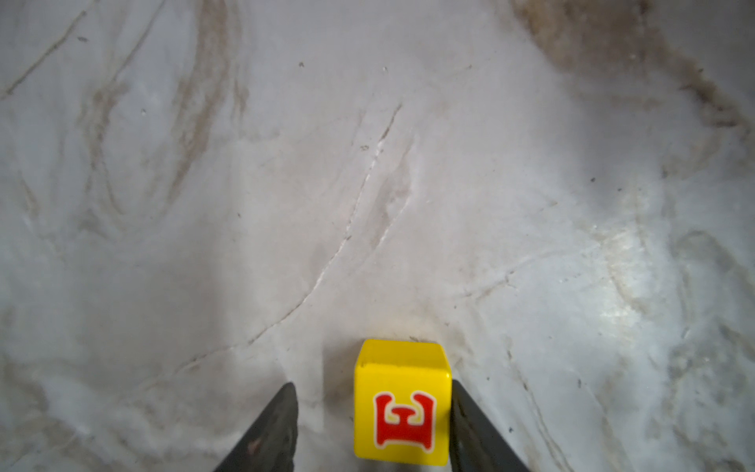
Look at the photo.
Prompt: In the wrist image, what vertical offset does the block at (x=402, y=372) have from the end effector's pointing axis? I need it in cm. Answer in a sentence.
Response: From the hand camera's perspective, the block is offset from the gripper centerline by 2.4 cm up.

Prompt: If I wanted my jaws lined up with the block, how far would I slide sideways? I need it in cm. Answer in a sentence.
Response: To be in line with the block, the fingertips should slide 0.8 cm to the right.

